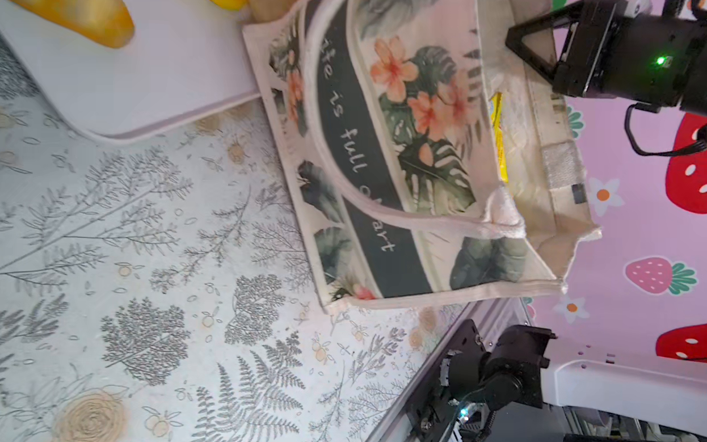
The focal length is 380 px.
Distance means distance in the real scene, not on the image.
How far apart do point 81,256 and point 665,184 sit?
0.72 m

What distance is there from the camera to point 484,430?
1.729ft

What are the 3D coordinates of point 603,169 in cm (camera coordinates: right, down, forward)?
(40.9, -7.6, 59.0)

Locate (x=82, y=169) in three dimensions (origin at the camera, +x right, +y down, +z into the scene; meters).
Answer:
(-0.200, -0.034, 0.308)

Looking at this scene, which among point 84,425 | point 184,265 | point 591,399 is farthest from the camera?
point 591,399

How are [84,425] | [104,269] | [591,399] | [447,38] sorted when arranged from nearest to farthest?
[447,38] < [84,425] < [104,269] < [591,399]

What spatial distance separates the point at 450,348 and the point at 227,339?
0.33 metres

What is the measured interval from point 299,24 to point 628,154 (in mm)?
532

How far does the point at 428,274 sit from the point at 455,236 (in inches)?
2.00

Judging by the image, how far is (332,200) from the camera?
37.7 cm

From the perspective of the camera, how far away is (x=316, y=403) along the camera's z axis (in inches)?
15.05

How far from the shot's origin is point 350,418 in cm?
40.4

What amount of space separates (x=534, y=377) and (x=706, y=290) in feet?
1.27

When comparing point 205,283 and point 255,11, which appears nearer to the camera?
point 205,283

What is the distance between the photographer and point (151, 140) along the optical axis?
0.35 meters

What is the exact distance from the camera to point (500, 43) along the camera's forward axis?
14.60 inches

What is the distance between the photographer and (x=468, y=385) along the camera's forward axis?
470 millimetres

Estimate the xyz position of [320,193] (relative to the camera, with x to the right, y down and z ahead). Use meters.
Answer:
(-0.031, -0.023, 0.389)

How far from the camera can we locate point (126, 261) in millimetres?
310

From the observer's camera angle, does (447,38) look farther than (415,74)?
No

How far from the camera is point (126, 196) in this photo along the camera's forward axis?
32.3 centimetres

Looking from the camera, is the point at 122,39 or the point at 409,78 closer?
the point at 409,78

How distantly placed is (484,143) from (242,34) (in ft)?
1.01
